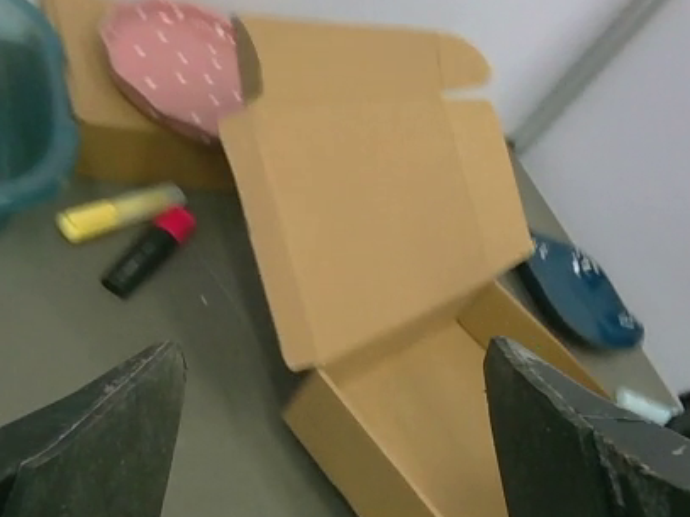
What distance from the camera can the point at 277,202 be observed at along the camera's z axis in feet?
1.430

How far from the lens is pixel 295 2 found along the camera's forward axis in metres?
0.743

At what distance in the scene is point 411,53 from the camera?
55.6 centimetres

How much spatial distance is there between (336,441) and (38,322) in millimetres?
225

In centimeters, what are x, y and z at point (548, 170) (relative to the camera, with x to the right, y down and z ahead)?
(32.1, -13.9, 105.6)

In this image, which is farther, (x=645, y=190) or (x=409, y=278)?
(x=645, y=190)

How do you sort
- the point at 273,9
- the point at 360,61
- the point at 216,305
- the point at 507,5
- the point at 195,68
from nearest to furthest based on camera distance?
the point at 360,61 < the point at 216,305 < the point at 195,68 < the point at 273,9 < the point at 507,5

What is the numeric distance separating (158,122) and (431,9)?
423 millimetres

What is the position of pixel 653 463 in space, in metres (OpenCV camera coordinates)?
(0.037, 0.025, 0.079)

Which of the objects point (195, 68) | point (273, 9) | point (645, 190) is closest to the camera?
point (195, 68)

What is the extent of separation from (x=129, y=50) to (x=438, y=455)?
44.1 centimetres

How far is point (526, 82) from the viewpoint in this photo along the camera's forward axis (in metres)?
1.001

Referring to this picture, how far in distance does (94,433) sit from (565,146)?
1.029 metres

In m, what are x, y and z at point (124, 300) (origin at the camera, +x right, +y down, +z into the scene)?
(-0.170, 0.033, 0.506)

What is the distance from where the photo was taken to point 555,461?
0.333 ft

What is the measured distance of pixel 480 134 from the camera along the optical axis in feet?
2.062

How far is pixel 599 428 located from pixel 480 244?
1.699ft

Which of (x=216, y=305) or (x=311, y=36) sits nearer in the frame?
(x=311, y=36)

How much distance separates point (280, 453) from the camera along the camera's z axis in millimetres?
491

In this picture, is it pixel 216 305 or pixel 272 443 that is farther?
pixel 216 305

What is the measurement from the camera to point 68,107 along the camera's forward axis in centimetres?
48.7

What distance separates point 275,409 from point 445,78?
32.1cm

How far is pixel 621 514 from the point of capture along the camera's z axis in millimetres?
79
